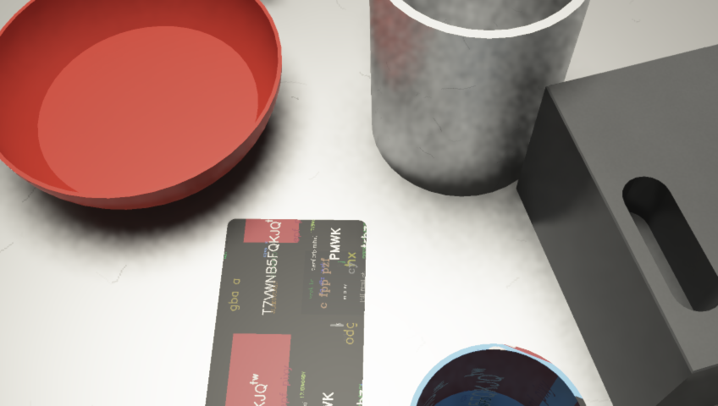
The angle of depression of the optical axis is 60 degrees.
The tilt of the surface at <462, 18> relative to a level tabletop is 90 degrees.
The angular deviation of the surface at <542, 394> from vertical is 0 degrees.
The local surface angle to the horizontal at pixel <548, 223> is 90 degrees.
